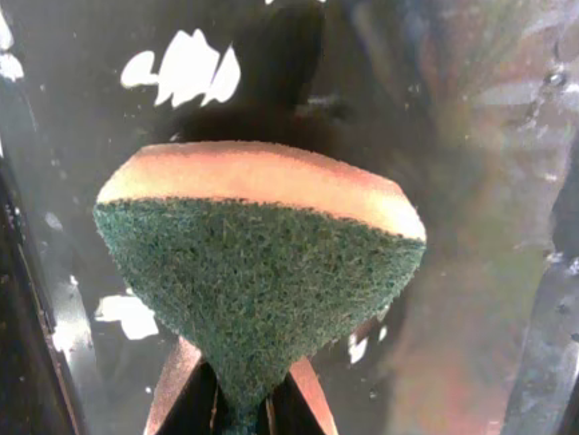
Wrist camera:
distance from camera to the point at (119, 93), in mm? About 103 mm.
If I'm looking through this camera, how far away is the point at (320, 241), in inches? About 2.7 in.
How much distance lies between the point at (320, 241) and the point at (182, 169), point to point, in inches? About 1.0 in.
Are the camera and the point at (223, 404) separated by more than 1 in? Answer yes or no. Yes.
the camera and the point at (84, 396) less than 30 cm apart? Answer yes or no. Yes.
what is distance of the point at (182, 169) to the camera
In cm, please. About 7.1 cm.
